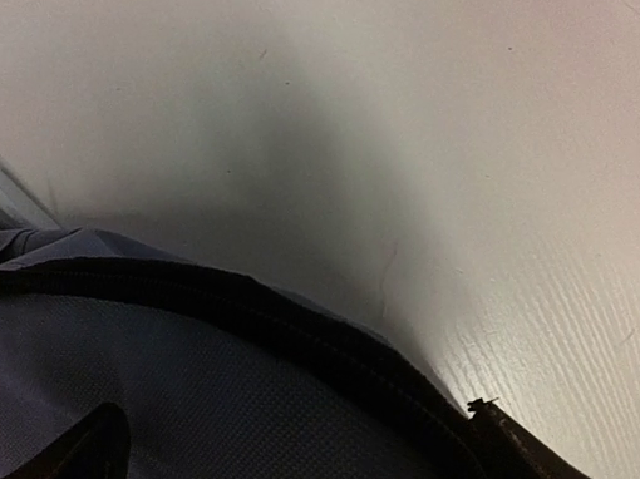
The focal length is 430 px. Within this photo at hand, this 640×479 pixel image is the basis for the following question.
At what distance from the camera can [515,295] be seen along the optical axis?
191 mm

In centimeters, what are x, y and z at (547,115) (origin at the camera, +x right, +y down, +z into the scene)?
(11.8, -6.1, 19.2)

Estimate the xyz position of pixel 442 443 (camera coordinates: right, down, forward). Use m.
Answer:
(0.025, 0.041, 0.077)

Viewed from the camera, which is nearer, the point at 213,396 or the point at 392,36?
the point at 213,396

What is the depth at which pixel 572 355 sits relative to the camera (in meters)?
0.184

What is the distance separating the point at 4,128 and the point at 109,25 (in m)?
0.113

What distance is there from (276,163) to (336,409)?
0.149m

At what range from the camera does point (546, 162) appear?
191 mm

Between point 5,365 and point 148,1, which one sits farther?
point 148,1

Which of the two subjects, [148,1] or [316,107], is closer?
[316,107]

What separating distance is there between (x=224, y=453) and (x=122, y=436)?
0.026 metres

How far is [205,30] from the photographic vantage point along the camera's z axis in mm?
225

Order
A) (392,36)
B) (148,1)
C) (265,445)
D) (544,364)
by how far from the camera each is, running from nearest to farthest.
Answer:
(265,445), (544,364), (392,36), (148,1)

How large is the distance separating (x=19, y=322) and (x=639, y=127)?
0.289 meters

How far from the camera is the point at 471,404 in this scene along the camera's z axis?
0.191 meters

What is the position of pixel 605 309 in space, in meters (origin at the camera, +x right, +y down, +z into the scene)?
(0.144, 0.037, 0.182)

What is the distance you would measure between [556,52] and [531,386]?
0.175 meters

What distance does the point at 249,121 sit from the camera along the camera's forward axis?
0.217 metres

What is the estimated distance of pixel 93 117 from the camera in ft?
0.770

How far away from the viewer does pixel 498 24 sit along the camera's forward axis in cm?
19.8

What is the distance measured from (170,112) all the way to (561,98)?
21.5 centimetres

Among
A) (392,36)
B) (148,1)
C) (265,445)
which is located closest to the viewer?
(265,445)

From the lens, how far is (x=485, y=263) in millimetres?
194
